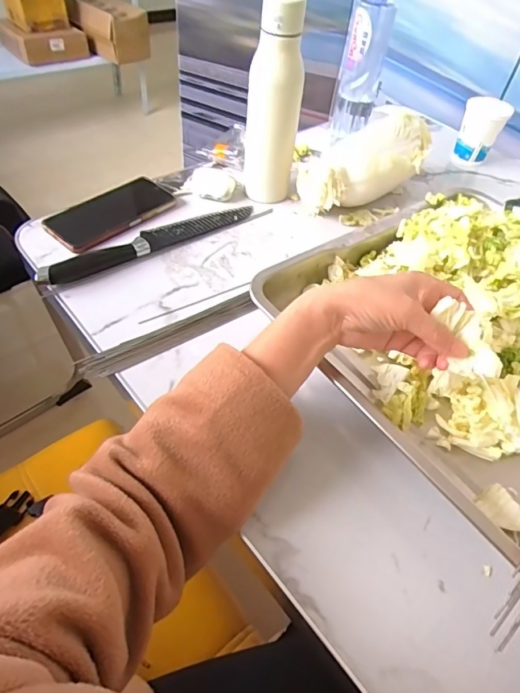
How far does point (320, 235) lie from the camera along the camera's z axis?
62.1cm

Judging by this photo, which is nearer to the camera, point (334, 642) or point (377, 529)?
point (334, 642)

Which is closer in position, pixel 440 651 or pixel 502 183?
pixel 440 651

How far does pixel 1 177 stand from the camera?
211.8 cm

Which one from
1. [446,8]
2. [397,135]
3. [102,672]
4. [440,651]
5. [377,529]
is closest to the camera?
[102,672]

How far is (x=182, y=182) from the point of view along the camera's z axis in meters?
0.673

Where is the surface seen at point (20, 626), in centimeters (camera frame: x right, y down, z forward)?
(-10.8, 12.6, 20.1)

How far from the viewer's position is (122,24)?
6.598ft

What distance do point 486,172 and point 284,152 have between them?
0.410 meters

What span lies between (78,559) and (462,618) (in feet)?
0.877

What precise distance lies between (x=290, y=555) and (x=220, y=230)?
16.41 inches

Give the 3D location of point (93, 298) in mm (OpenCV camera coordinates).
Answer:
(-190, -54, 505)

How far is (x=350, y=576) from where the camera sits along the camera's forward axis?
0.334 m

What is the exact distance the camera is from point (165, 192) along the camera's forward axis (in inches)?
24.80

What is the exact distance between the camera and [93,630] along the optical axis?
219 mm

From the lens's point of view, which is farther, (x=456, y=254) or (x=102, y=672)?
(x=456, y=254)

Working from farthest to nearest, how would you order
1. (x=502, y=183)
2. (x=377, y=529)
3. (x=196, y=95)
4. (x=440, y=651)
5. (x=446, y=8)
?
(x=196, y=95)
(x=446, y=8)
(x=502, y=183)
(x=377, y=529)
(x=440, y=651)

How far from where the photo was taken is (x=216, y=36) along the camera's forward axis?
1.056 m

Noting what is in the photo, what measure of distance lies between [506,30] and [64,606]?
3.785 feet

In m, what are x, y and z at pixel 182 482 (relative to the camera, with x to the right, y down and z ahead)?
(-0.054, 0.095, 0.310)

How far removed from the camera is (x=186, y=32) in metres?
1.031

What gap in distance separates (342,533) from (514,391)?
0.205 metres

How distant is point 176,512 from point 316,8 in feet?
3.789
